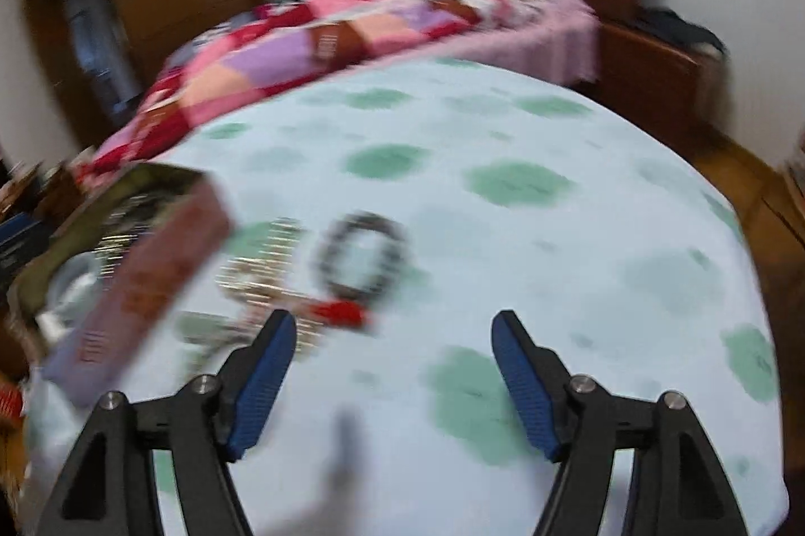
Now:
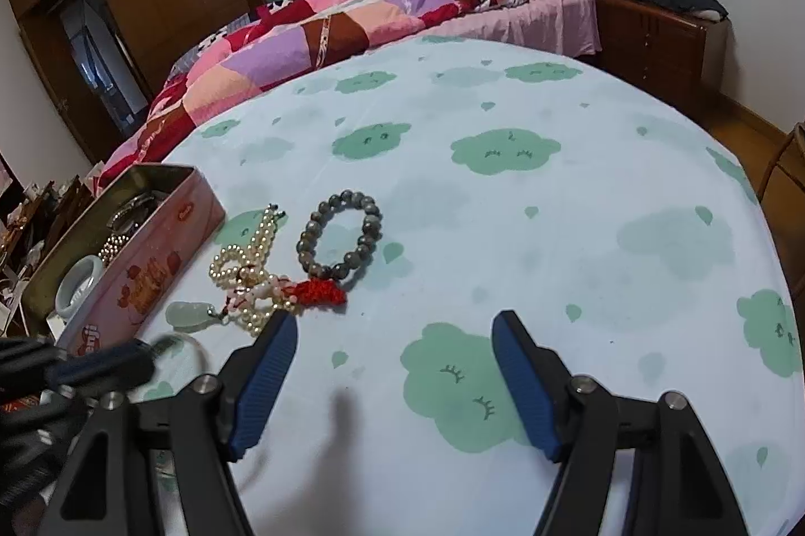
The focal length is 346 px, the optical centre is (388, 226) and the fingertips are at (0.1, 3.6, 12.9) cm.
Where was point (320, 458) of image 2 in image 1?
[332, 471]
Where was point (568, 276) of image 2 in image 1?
[574, 308]
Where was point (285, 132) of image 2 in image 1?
[295, 143]
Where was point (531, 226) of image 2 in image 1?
[543, 259]
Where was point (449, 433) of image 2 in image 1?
[465, 447]
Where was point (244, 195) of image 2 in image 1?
[253, 204]
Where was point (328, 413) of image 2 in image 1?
[341, 427]
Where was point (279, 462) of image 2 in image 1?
[291, 475]
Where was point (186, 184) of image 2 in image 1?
[194, 189]
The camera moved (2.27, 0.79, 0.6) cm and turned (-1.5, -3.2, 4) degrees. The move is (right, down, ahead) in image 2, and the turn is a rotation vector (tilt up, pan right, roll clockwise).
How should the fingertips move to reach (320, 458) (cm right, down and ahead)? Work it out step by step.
Match in image 1: (332, 471)
Lens distortion: too large to triangulate
Depth ~ 11.5 cm
Right of the camera ~ -2.8 cm
Down from the camera ~ 9.4 cm
Offset = (right, down, depth) - fingertips = (-2.8, 9.4, 11.5) - (0.1, 3.6, 12.9) = (-2.9, 5.8, -1.4) cm
Between the fingers? no
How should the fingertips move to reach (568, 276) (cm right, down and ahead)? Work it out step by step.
Match in image 1: (574, 308)
Lens distortion: too large to triangulate
Depth ~ 14.0 cm
Right of the camera ~ 8.1 cm
Down from the camera ~ 2.3 cm
Offset = (right, down, depth) - fingertips = (8.1, 2.3, 14.0) - (0.1, 3.6, 12.9) = (8.0, -1.3, 1.1) cm
Between the fingers? no
